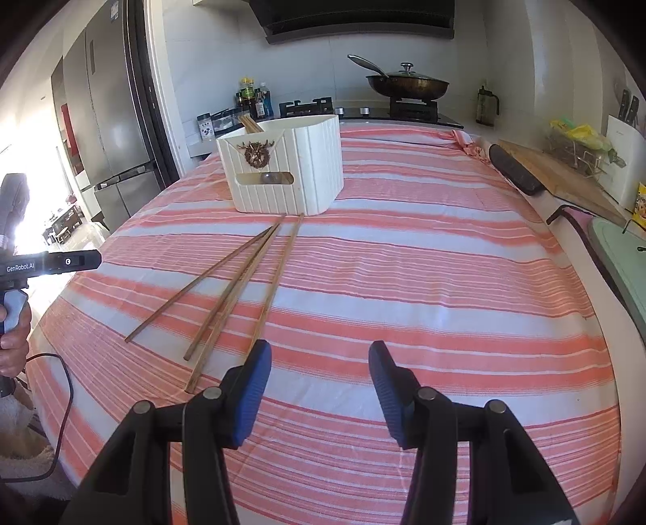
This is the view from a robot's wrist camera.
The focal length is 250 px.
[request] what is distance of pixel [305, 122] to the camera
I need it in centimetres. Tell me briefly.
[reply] It's roughly 34.6 cm from the lens.
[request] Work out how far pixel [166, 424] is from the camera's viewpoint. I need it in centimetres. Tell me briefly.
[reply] Estimated at 6.2 cm.
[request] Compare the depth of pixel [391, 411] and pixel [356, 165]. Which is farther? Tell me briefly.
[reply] Farther: pixel [356, 165]
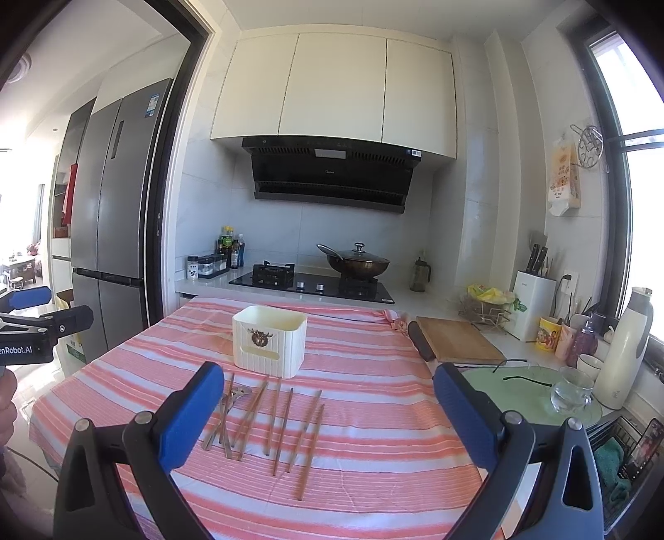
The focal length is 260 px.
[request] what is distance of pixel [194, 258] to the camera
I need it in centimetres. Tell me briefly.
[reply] It's roughly 106.9 cm from the lens.
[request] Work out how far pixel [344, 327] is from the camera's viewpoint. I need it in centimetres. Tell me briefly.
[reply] Estimated at 90.7 cm.
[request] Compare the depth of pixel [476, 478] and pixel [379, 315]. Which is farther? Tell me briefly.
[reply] Farther: pixel [379, 315]
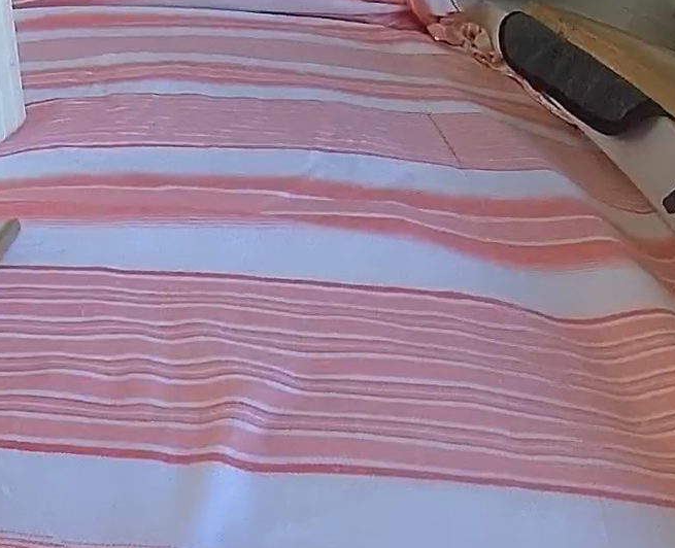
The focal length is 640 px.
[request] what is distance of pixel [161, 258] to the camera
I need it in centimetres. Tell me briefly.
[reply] It's roughly 21.4 cm from the lens.
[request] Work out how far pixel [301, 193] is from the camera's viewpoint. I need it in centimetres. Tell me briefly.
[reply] Estimated at 26.5 cm.
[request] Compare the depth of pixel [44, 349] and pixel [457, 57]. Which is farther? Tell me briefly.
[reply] Farther: pixel [457, 57]
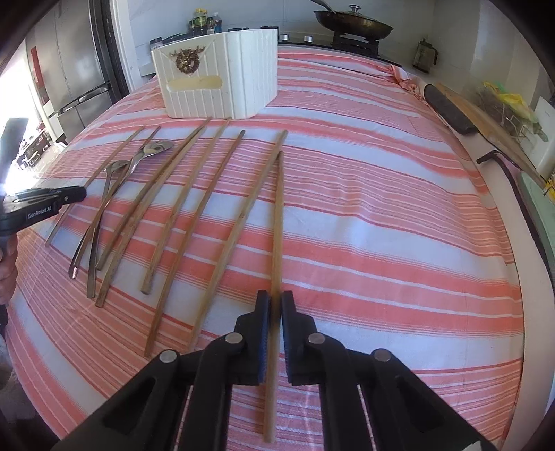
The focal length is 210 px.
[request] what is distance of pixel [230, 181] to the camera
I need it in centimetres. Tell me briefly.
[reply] It's roughly 18.1 cm from the lens.
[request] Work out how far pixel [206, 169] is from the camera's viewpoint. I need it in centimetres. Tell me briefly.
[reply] Estimated at 19.0 cm.
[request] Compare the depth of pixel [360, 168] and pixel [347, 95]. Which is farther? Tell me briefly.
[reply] Farther: pixel [347, 95]
